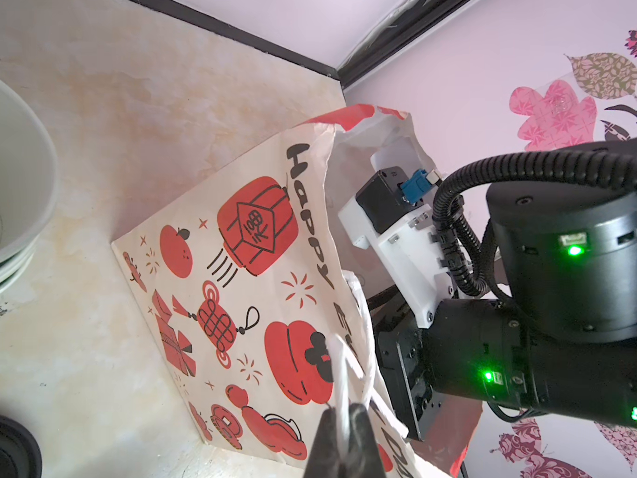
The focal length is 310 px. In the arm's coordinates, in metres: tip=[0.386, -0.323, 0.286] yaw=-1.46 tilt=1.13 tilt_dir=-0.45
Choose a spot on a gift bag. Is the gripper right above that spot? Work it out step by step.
Gift bag: at (231, 266)
Where the gripper would land: (90, 408)
Error right in the image: about 0.016 m
Error up in the image: about 0.080 m
Image right, in the arm's axes = (cos(yaw), sin(yaw)) = (cos(-1.46), sin(-1.46)) = (0.111, -0.994)
Image up, in the arm's axes = (-sin(yaw), cos(yaw)) = (0.994, 0.111)
Move = error right * image right + error up * image up = 0.016 * (0.111, -0.994) + 0.080 * (0.994, 0.111) = (0.081, -0.007) m
New position = tip + move = (0.386, -0.323) + (0.081, -0.007) = (0.467, -0.330) m
Distance to move = sqrt(0.081^2 + (-0.007)^2) = 0.081 m
Lined up (within 0.02 m)? 0.081 >= 0.02, so no
